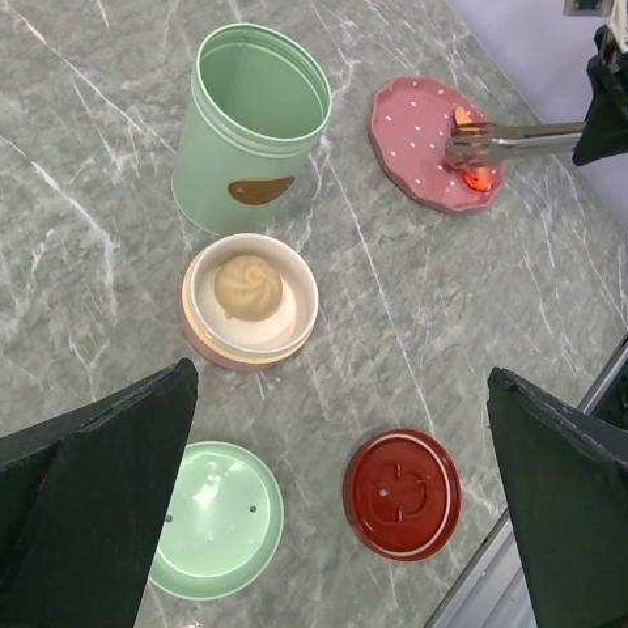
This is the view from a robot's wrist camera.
What's the along-axis gap between the gripper tips and the tier at 287,325?
=> ~0.209 m
What lateral correction lines the TCP up with the tier at 287,325?
=> 0.064 m left
